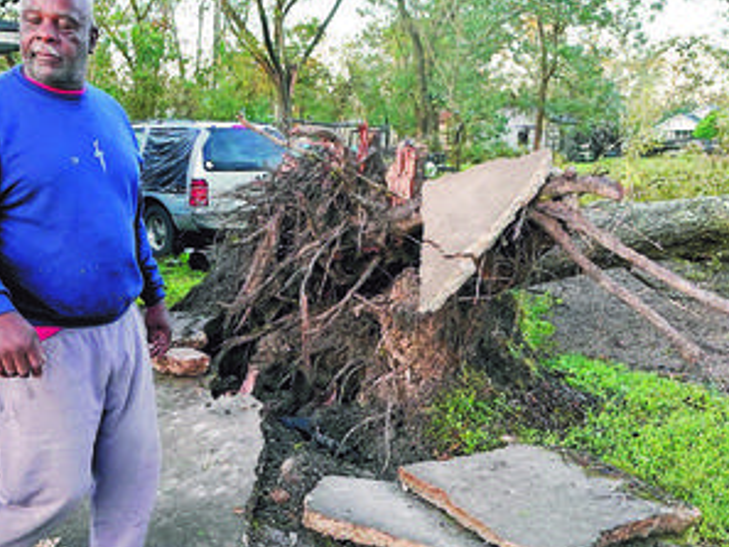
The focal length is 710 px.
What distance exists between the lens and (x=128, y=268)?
7.00 ft

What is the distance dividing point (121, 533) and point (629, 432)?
98.0 inches

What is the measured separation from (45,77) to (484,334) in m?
2.70

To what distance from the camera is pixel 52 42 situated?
2.02 m

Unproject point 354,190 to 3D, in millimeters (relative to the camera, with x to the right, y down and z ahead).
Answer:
(-39, -470, 3945)

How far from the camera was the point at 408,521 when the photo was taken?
8.83 feet

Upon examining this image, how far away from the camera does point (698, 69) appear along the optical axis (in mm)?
18035

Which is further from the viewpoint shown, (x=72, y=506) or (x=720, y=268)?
(x=720, y=268)

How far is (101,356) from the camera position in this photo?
6.85 ft

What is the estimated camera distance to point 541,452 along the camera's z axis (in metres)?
3.20

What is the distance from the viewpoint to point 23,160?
1.96m

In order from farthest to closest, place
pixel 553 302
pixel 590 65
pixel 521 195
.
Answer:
pixel 590 65, pixel 553 302, pixel 521 195

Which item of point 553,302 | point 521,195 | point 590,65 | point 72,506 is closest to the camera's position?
point 72,506

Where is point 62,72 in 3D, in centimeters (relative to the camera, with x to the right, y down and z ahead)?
(-84, -57, 205)

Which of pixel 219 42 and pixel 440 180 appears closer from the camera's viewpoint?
pixel 440 180

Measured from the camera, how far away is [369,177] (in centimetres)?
405

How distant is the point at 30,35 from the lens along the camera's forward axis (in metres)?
2.01

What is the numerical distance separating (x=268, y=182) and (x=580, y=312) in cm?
339

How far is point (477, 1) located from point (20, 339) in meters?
24.5

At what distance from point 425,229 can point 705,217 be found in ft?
12.8

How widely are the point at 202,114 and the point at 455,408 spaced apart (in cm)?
2103

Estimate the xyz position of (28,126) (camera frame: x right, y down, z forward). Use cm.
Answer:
(-90, -40, 199)

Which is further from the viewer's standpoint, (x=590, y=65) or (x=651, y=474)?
(x=590, y=65)
